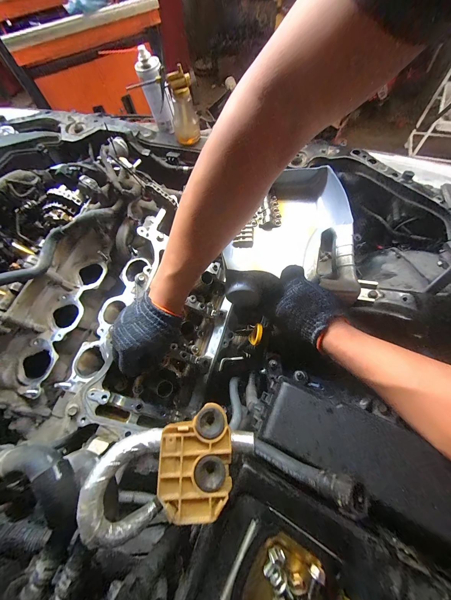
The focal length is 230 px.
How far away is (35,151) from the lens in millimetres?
629

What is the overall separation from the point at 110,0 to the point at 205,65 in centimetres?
160.1

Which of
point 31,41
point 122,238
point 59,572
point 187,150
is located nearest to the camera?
point 59,572

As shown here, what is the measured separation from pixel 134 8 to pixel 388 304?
4.528 feet

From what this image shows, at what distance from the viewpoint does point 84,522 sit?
0.620ft

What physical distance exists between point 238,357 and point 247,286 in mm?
222

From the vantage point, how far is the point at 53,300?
49.4cm

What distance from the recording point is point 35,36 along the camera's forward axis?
0.812m

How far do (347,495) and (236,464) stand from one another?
0.095 m

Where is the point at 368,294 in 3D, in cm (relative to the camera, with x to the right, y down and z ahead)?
(22.3, -0.9, 35.5)

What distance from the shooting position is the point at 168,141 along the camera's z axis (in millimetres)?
667

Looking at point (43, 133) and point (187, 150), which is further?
point (43, 133)

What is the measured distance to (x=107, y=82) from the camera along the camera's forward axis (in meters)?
1.299

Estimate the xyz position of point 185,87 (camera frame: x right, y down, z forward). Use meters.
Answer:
(-0.095, -0.510, 0.544)

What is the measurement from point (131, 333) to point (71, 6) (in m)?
1.296

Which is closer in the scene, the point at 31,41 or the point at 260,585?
the point at 260,585

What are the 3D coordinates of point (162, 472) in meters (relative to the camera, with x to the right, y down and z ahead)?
(-0.053, 0.146, 0.192)

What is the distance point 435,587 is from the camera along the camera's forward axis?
0.160m

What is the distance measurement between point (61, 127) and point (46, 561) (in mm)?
1012

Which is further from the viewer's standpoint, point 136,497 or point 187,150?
point 187,150

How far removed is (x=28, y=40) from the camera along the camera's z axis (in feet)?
2.656

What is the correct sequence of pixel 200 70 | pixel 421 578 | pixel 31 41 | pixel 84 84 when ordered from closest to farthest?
pixel 421 578, pixel 31 41, pixel 84 84, pixel 200 70

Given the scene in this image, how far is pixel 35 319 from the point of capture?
0.474 m
